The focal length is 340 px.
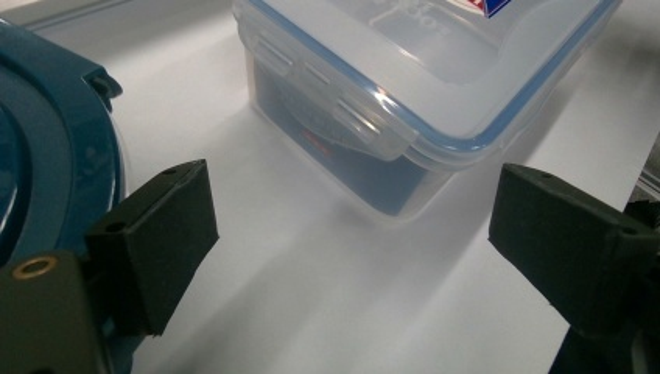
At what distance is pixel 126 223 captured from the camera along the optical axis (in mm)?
66

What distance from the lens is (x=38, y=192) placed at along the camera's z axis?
0.266 feet

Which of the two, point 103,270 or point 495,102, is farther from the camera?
point 495,102

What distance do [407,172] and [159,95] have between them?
13.9cm

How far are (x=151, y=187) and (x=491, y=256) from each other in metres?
0.151

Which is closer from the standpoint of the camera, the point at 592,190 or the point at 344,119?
the point at 344,119

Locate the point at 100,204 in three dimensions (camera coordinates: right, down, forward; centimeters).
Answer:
(-5.2, 0.4, 7.6)

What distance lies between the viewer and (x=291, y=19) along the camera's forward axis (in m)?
0.128

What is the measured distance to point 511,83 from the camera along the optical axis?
130 millimetres

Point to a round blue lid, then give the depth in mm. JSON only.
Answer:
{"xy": [53, 156], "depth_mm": 86}

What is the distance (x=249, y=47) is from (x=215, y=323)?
0.363ft

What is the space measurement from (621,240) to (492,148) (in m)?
0.056

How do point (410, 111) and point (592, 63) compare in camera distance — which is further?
point (592, 63)

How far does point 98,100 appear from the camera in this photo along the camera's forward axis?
9.5 cm

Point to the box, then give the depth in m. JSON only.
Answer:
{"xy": [405, 94], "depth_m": 0.117}

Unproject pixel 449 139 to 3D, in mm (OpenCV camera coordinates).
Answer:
(39, -16, 110)

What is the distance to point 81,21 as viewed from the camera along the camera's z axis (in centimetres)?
20.2

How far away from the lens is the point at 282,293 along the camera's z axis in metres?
0.139

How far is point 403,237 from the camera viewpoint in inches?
6.36
